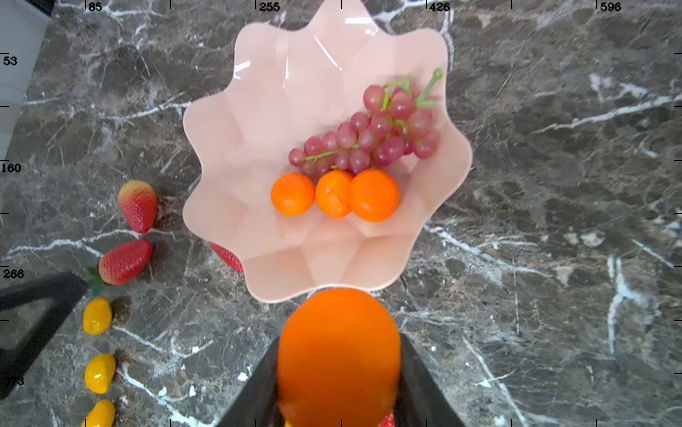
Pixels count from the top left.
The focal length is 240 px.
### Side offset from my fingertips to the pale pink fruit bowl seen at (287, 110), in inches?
Close to 2.2 inches to the left.

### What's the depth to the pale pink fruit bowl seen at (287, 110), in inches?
The depth is 10.5 inches.

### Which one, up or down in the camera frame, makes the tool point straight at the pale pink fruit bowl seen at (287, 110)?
Go up to aim at the pale pink fruit bowl seen at (287, 110).

